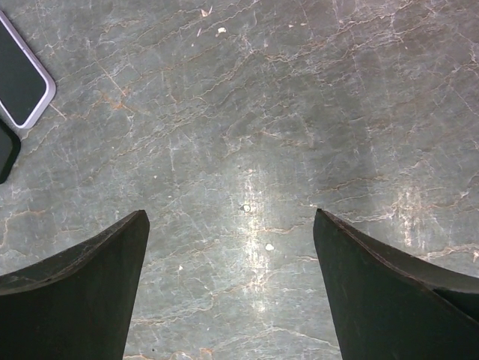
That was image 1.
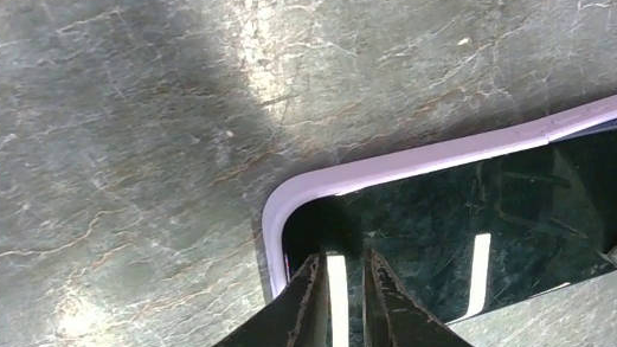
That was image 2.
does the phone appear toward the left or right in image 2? Right.
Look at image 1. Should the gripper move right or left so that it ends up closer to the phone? Left.
